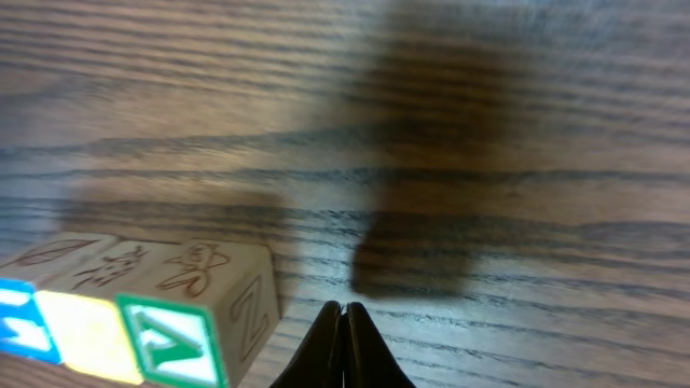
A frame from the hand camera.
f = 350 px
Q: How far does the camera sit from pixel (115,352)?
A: 0.097 meters
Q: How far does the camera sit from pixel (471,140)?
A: 0.081 meters
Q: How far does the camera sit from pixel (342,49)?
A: 0.082 meters
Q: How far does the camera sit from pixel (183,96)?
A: 0.098 meters
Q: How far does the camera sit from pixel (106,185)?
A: 0.119 meters
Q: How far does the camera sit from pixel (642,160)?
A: 0.073 meters
